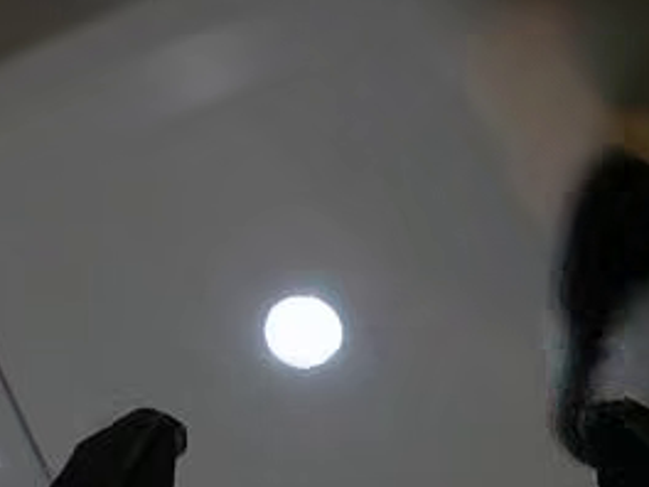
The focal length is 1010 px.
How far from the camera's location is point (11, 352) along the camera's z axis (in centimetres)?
70.2

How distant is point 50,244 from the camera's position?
693 mm

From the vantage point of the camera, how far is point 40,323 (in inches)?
27.50

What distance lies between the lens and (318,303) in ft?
2.23

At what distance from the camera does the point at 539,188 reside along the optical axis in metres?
0.65

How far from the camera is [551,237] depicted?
65.8cm
